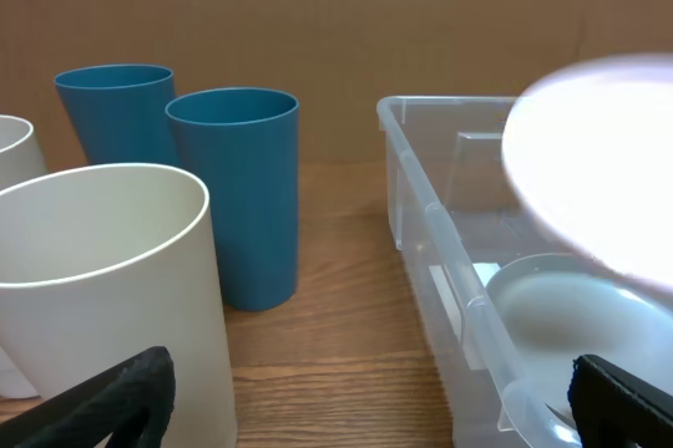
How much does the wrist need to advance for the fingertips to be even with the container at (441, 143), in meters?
0.364

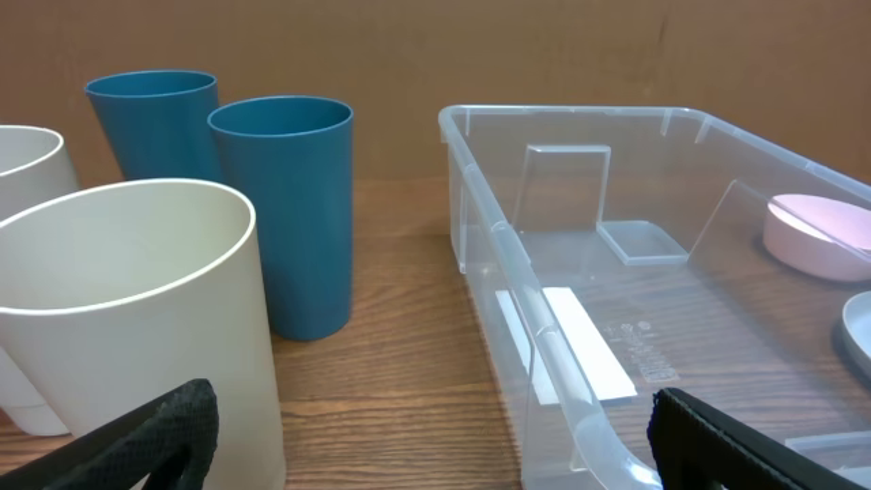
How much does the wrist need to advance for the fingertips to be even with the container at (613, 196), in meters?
0.391

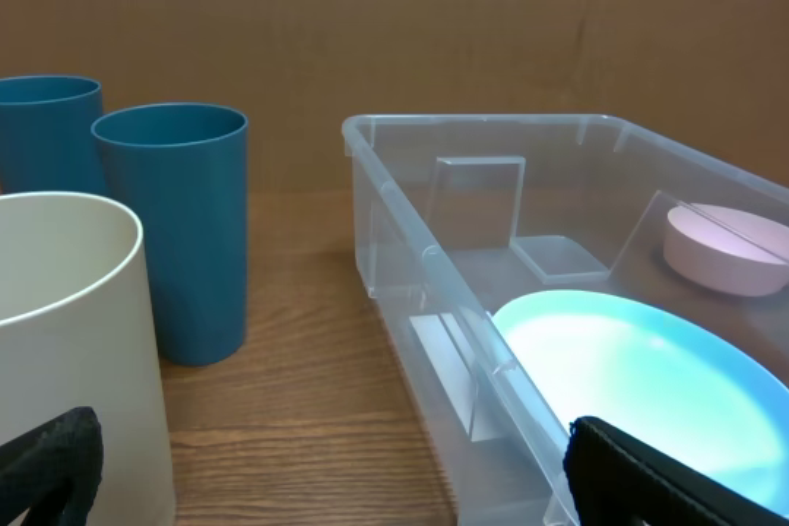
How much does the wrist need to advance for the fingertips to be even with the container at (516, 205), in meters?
0.371

